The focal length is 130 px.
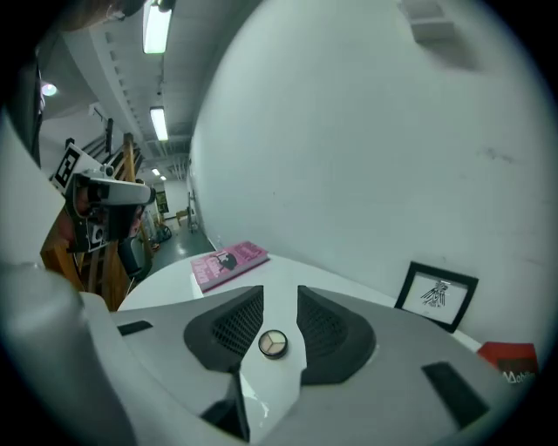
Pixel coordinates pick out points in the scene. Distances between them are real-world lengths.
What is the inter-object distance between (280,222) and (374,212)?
32.5 cm

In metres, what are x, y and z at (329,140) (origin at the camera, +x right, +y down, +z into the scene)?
(0.120, -0.195, 0.276)

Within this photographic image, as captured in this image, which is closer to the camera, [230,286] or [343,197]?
[343,197]

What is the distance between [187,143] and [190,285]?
3987 millimetres

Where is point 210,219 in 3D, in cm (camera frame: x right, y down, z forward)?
(-95.9, -3.5, 172.1)

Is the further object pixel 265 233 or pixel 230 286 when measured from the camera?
pixel 265 233

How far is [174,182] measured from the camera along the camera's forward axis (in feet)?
12.811

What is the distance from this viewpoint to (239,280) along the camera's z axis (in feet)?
1.179

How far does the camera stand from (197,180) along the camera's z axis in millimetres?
2108

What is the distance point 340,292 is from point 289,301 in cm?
12.5

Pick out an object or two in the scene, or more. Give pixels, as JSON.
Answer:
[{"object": "round compact", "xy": [272, 344]}]

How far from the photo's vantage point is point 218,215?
1.300 metres

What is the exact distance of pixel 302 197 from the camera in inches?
15.22

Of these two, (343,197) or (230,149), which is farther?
(230,149)

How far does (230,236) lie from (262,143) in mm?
828

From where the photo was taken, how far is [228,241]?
3.846 ft

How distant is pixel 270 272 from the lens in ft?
1.273

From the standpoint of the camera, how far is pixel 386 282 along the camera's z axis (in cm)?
23.5
